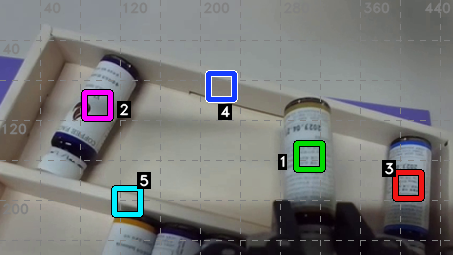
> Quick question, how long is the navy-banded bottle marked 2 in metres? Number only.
0.077
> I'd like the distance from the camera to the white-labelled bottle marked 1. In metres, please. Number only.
0.181
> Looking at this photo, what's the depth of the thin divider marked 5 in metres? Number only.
0.198
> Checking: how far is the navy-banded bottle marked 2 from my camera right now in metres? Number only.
0.214
